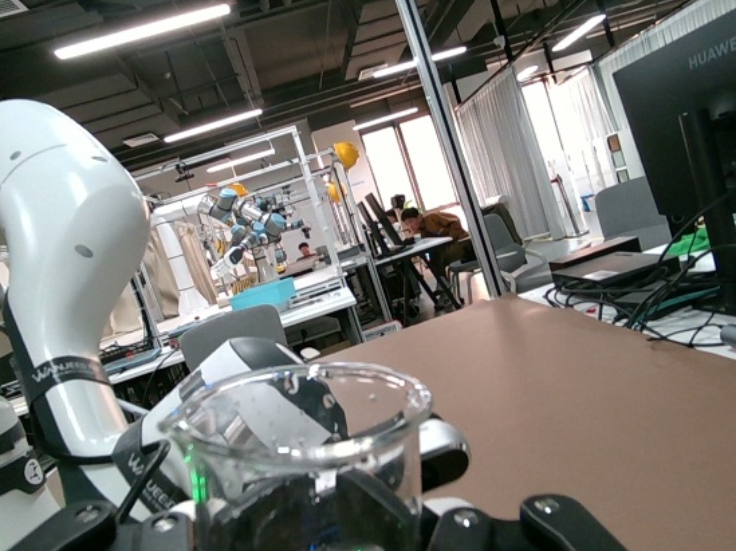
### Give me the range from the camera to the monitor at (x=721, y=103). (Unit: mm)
Along the camera's viewing axis, the monitor at (x=721, y=103) is 829 mm out.

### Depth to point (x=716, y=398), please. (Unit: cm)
From where the picture was taken, point (x=716, y=398) is about 58.7 cm away.

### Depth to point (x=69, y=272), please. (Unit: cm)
The camera sees point (x=69, y=272) at a depth of 36.4 cm.

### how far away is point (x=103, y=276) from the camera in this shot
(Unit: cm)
The z-distance from the camera to point (x=103, y=276) is 38.2 cm.

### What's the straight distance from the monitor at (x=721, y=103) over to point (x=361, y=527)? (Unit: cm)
The 3D distance between the monitor at (x=721, y=103) and point (x=361, y=527) comes to 98.0 cm.

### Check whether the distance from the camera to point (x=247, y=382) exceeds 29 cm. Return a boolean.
false

